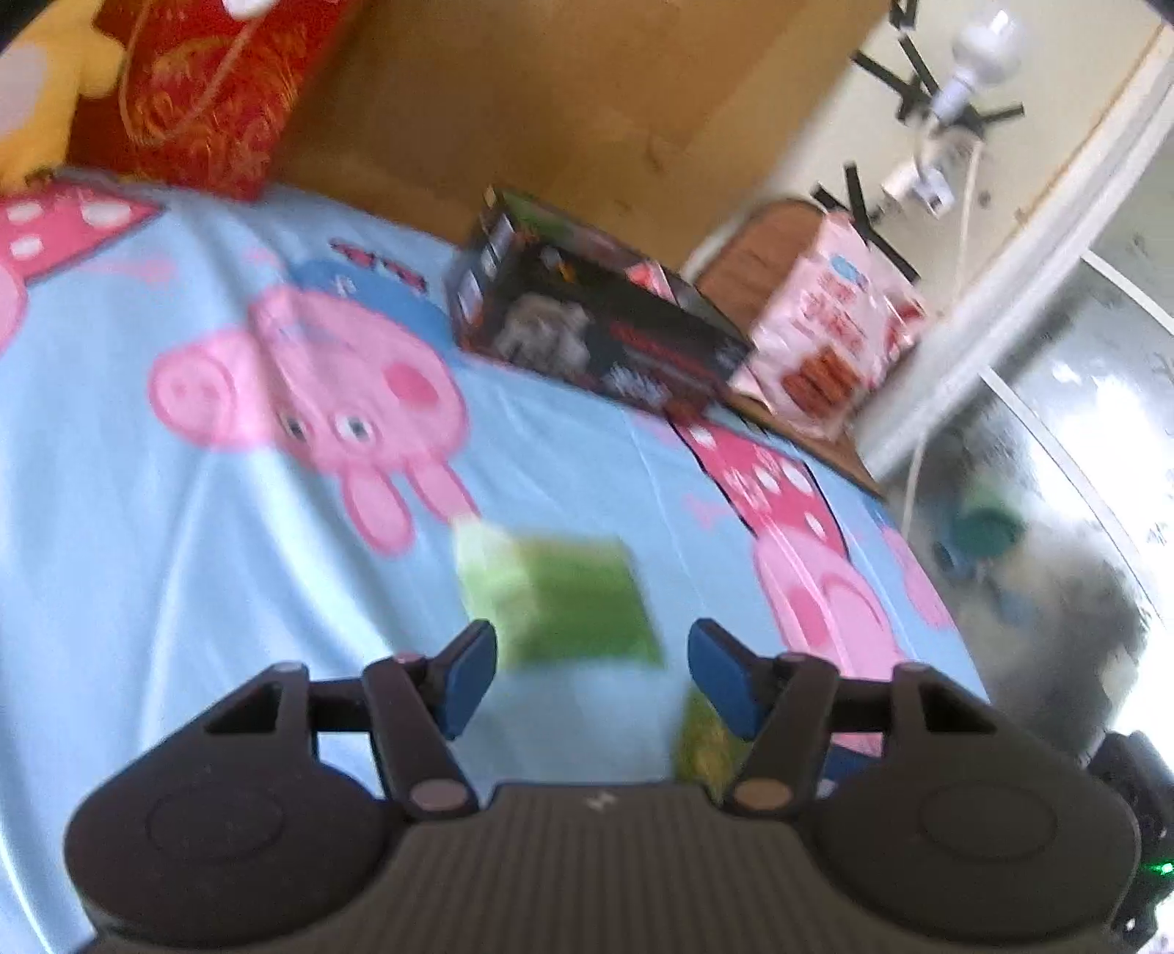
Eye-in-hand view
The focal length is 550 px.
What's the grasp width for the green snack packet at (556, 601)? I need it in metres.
about 0.047 metres

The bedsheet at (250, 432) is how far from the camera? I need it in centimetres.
about 17.1 centimetres

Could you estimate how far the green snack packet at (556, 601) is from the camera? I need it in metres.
about 0.190 metres

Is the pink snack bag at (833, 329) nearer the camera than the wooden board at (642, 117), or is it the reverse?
the wooden board

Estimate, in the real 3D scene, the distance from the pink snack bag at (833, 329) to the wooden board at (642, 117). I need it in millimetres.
about 285 millimetres

